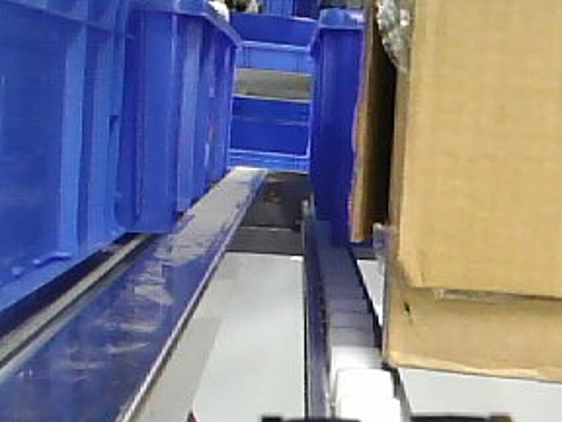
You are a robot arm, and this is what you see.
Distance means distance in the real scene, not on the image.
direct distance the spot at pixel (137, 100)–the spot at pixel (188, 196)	0.100 metres
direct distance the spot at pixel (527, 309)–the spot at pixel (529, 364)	0.023 metres
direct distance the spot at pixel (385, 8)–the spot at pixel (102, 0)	0.221 metres
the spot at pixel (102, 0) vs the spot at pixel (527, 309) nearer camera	the spot at pixel (527, 309)
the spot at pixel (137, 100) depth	0.652 metres
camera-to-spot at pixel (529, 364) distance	0.371 metres
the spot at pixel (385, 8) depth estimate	0.365 metres
